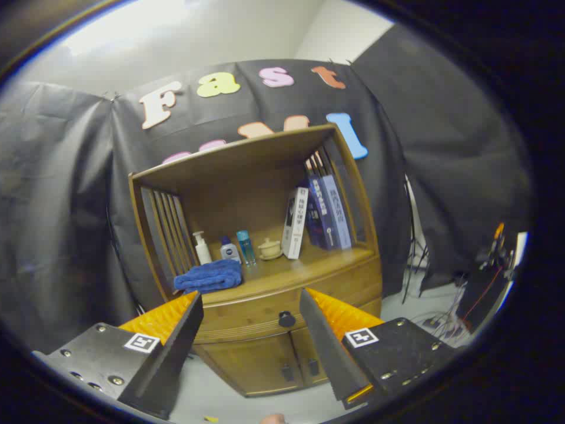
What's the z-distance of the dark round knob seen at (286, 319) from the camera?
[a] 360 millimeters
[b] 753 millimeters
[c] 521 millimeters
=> a
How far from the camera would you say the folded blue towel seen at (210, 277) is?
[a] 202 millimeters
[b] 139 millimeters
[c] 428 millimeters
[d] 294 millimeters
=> c
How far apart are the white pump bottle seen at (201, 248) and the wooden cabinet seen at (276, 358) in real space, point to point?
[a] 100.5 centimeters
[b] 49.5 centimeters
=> b
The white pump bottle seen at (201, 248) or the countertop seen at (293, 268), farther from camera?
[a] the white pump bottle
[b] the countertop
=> a
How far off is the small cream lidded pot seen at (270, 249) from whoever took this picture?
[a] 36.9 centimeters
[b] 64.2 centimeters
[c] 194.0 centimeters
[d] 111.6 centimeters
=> b
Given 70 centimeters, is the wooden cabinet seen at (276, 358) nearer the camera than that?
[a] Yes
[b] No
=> a
